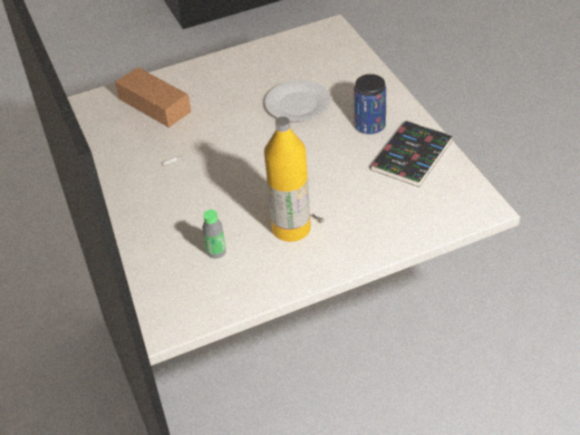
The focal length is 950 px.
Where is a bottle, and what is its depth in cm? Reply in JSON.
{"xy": [287, 183], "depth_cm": 198.2}
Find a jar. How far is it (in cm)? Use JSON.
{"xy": [370, 103], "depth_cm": 227.2}
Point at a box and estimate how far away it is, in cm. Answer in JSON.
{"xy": [153, 97], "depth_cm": 240.9}
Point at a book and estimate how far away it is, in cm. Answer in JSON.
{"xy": [411, 153], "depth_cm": 226.7}
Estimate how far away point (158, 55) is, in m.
4.21
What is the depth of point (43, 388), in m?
2.99
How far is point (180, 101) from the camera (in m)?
2.40
